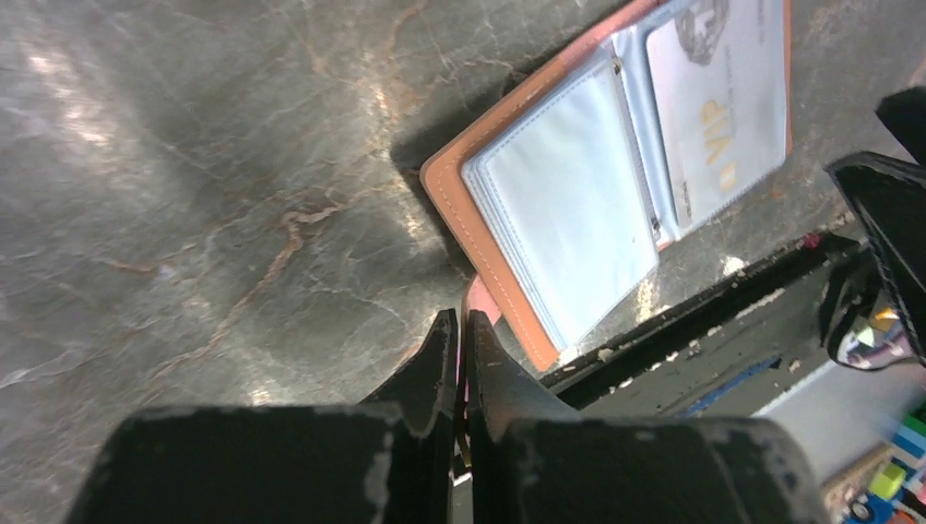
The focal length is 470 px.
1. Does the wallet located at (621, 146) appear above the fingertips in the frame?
yes
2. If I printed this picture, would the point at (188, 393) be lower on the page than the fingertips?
yes
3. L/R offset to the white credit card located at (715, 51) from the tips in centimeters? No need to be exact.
9 centimeters right
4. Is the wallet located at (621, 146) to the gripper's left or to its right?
right
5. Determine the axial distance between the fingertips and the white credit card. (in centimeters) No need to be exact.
8 centimeters
